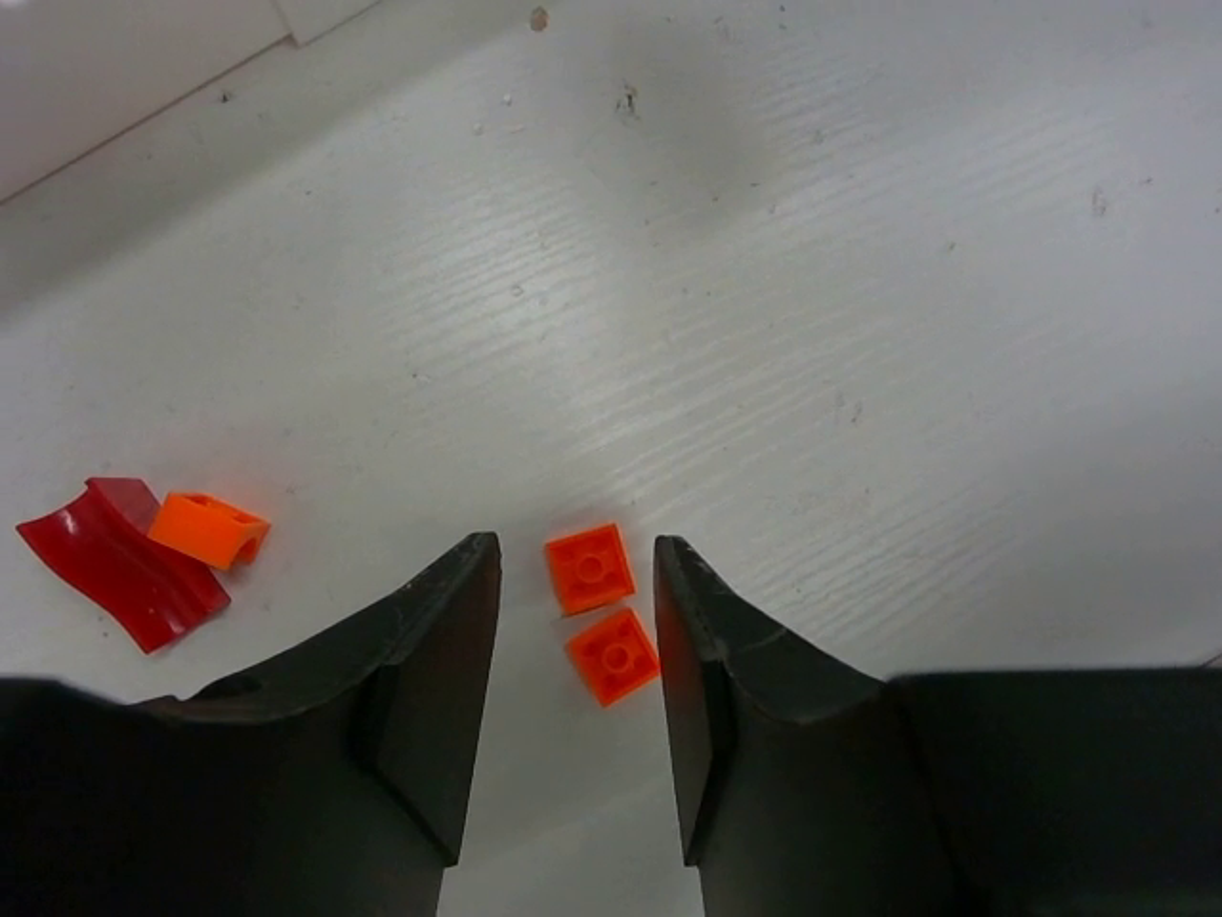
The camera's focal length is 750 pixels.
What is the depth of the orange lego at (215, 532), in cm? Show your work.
Actual size ≈ 2.0 cm
Edge pixels: (161, 509), (257, 551)
Size in the image = sqrt((257 - 161)^2 + (551 - 509)^2) = 105 px
Distance from the camera = focal length * actual size / size in the image = 750 * 2.0 / 105 = 14.3 cm
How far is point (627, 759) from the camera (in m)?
0.16
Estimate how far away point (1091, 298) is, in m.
0.18
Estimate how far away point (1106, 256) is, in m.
0.18
